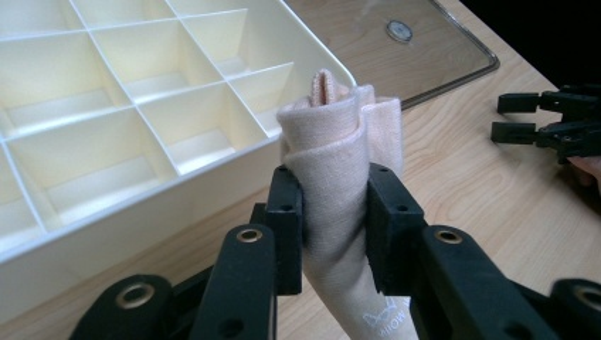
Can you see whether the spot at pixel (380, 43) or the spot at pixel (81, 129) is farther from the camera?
the spot at pixel (380, 43)
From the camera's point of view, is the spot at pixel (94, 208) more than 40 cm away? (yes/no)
no
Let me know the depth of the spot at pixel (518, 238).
roughly 27.8 cm
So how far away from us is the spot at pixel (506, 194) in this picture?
roughly 30.5 cm
